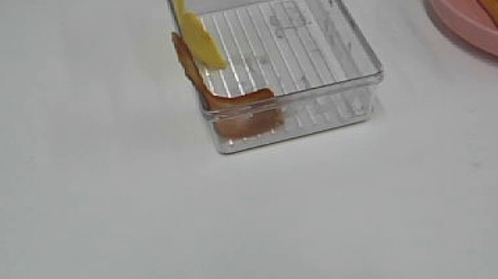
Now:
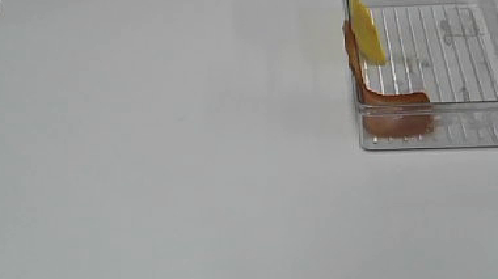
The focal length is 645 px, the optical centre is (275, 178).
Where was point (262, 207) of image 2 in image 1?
[132, 234]
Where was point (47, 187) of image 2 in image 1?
out of view
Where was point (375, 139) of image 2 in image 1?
[230, 142]
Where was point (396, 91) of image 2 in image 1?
[241, 91]
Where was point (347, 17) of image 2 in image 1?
[176, 29]
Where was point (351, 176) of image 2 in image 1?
[215, 183]
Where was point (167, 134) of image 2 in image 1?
[15, 182]
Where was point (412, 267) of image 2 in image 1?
[289, 258]
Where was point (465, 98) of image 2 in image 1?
[306, 86]
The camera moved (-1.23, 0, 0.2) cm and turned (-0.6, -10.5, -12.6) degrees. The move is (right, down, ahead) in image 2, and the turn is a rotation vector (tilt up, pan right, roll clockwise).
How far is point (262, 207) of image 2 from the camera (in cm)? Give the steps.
In image 1: (132, 234)
Lens distortion: small
Corrected for the turn = (132, 234) rotated by (0.6, 10.5, 12.6) degrees = (244, 207)
Parallax in x = 244 - 262 = -18 px
Pixels from centre = 244 - 275 = -31 px
Depth = (focal length * move right - pixels from centre * move ahead) / parallax = (645 * (-1.23) - (-31) * 0.2) / (-18) = (-793.35 - (-6.2)) / (-18) = -787.15 / (-18) = 43.7 cm
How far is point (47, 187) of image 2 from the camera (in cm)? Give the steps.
In image 1: out of view, so can't triangulate
Estimated depth ≈ 45.8 cm
